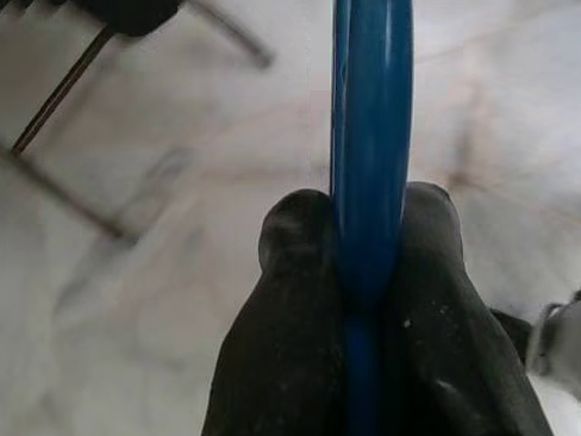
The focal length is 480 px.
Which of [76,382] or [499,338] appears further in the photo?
[76,382]

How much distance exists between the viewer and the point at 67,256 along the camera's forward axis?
90.4cm

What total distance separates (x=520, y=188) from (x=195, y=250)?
0.52 m

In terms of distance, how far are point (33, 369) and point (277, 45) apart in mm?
729

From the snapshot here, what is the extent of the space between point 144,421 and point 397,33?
86.3 centimetres

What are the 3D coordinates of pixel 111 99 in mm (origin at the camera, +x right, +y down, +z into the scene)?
(-345, -229, 939)

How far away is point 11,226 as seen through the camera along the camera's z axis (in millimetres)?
955

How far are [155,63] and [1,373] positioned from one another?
2.100 feet

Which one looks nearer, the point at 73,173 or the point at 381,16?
the point at 381,16

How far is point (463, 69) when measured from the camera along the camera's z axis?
2.444ft

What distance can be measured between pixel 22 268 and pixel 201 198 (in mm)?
387

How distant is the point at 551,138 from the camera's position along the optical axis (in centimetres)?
68.4

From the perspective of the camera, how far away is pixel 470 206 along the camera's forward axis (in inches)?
27.47

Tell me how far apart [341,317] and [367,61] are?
0.113 feet

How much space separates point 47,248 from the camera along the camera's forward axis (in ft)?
3.02

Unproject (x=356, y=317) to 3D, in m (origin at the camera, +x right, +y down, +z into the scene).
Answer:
(0.010, 0.015, 0.070)

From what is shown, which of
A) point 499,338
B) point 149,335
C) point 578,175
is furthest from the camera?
point 149,335

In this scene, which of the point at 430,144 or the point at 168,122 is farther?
the point at 168,122

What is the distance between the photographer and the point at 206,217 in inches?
32.80

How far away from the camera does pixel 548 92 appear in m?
0.70

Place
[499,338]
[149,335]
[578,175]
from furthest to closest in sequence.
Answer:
[149,335]
[578,175]
[499,338]

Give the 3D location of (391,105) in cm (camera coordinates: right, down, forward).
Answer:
(1.4, -1.5, 6.4)

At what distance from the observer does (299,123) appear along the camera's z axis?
0.81 metres
